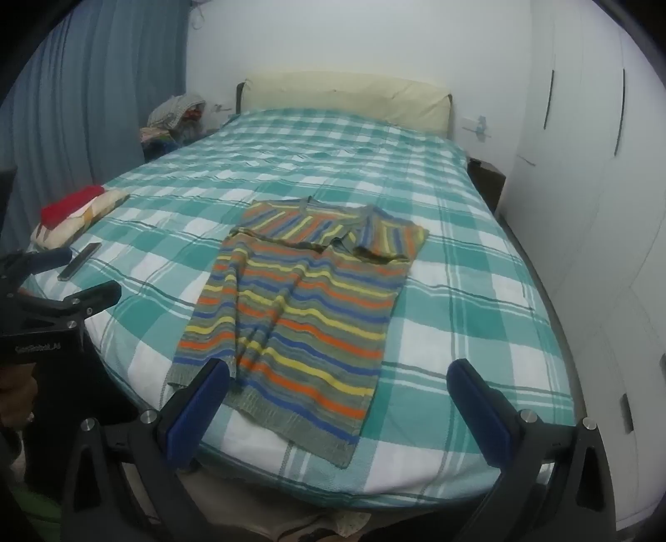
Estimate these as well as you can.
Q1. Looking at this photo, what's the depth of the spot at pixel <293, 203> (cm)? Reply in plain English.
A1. The distance from the camera to the spot at pixel <293, 203> is 62.0 centimeters.

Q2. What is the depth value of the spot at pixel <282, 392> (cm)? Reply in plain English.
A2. Looking through the camera, the spot at pixel <282, 392> is about 26.2 centimeters away.

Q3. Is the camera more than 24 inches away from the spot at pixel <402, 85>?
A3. yep

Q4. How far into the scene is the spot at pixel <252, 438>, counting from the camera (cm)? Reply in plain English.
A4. From the viewpoint of this photo, the spot at pixel <252, 438> is 23.6 centimeters away.

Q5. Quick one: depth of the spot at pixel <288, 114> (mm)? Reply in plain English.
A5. The spot at pixel <288, 114> has a depth from the camera of 1511 millimeters.

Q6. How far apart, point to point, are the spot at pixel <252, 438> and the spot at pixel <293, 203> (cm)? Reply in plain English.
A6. Measured in 3D, the distance from the spot at pixel <252, 438> to the spot at pixel <293, 203> is 53.8 centimeters.

